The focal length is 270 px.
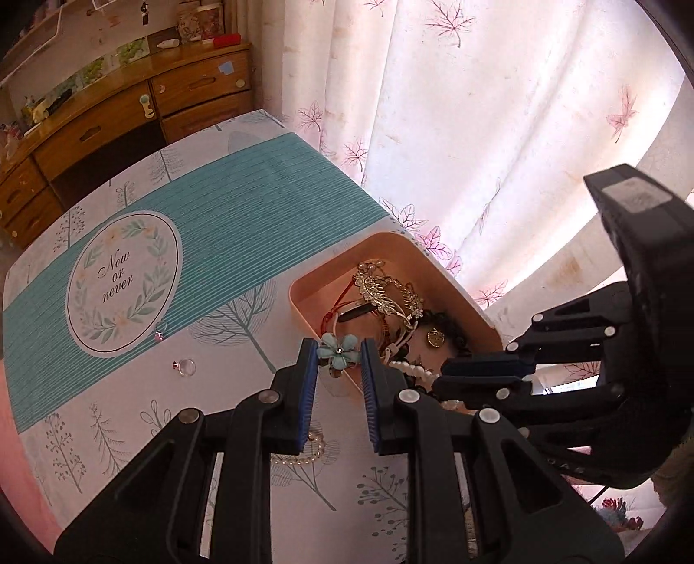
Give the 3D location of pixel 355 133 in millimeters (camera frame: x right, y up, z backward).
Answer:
(34, 287, -494)

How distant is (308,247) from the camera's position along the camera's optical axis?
0.290 meters

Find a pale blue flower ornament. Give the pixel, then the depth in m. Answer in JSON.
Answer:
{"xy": [338, 350], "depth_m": 0.127}

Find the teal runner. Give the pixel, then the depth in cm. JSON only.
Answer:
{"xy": [243, 226], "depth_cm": 29.5}

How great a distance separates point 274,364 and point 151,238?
0.223 m

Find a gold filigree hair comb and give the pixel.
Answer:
(388,293)

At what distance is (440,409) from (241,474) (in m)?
0.060

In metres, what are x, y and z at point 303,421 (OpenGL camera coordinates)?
(-0.011, -0.045, -0.072)

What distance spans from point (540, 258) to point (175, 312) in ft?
1.377

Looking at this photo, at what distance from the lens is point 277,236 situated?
0.961 feet

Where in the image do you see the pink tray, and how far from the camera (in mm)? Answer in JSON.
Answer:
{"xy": [432, 279], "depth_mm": 250}

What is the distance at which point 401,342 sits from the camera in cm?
21.6

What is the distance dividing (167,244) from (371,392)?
295mm

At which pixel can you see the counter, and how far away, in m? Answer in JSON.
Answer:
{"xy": [243, 321], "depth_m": 0.240}

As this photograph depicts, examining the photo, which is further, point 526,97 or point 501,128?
point 501,128

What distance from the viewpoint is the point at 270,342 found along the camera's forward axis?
0.234m

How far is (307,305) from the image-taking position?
25.3cm

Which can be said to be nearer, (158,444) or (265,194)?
(158,444)

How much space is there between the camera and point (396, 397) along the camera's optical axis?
7.7 cm

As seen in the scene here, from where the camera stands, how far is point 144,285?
24.2 cm

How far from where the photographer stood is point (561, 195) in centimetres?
19.9

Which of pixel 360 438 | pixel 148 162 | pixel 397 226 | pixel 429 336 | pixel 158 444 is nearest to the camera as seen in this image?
pixel 158 444

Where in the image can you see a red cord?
(334, 315)
